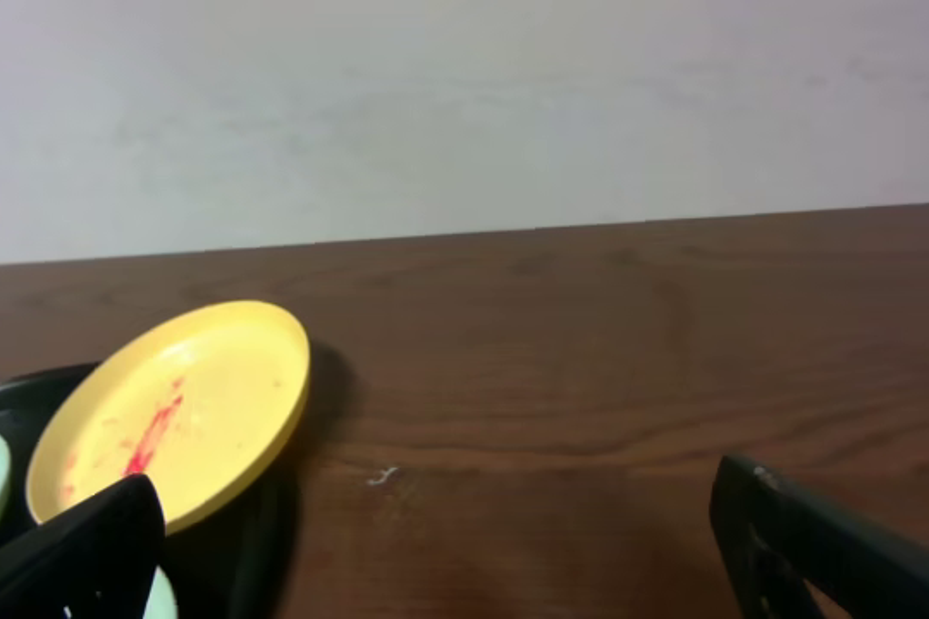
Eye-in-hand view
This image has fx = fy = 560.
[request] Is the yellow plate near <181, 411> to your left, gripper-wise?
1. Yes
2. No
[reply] 1. Yes
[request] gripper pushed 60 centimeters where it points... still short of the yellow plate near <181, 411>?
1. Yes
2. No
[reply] 2. No
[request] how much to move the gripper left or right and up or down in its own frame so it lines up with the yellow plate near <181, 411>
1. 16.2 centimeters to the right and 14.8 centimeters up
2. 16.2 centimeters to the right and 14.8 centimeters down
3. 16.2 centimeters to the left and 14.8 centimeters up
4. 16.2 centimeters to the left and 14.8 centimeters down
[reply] 4. 16.2 centimeters to the left and 14.8 centimeters down
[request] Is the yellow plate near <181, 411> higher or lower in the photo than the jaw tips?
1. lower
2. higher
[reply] 2. higher
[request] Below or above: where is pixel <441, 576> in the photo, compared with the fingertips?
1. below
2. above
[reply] 1. below
